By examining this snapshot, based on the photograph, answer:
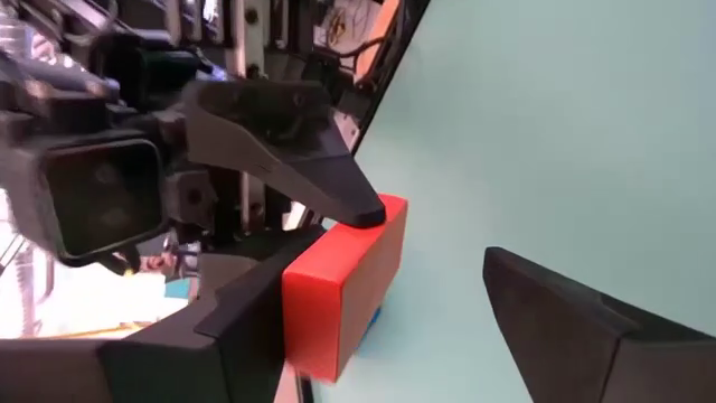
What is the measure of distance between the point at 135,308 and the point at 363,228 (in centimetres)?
385.0

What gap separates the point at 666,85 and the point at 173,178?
265 millimetres

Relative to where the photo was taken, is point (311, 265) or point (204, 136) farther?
point (204, 136)

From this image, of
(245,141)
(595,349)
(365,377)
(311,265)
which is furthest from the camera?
(365,377)

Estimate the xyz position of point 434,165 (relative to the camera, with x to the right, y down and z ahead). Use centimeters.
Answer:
(7.5, -4.1, 37.0)

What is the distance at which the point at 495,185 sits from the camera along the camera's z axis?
29.7 centimetres

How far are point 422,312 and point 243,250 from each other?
230 millimetres

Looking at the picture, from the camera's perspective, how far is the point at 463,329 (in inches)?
11.67

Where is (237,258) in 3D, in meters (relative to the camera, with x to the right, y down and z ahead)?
(-0.053, 0.023, 0.154)

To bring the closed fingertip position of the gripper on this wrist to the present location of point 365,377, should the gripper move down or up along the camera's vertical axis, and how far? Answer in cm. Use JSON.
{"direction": "down", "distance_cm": 17.5}

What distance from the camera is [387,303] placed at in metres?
0.396

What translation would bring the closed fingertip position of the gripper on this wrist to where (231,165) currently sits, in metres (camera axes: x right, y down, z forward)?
(-0.059, -0.034, 0.027)

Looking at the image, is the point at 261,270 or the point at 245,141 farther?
the point at 245,141

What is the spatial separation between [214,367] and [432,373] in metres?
0.299

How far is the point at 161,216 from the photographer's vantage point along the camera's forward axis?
16.6 centimetres

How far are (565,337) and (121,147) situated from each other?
169 mm

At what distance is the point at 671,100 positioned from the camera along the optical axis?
199 mm

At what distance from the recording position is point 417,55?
17.24 inches

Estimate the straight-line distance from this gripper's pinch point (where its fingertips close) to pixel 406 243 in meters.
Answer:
0.280

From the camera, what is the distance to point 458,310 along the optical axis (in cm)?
30.6

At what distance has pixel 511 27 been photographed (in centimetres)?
31.2

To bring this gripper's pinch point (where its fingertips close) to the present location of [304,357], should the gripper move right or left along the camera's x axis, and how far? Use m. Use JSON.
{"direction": "left", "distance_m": 0.024}

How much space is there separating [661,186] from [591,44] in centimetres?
11.3

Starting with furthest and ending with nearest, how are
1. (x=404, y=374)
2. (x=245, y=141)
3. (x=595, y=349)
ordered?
(x=404, y=374) → (x=245, y=141) → (x=595, y=349)

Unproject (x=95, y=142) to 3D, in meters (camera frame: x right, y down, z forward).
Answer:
(-0.107, -0.025, 0.145)

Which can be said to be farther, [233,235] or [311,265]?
[233,235]

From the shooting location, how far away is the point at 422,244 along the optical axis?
0.363m
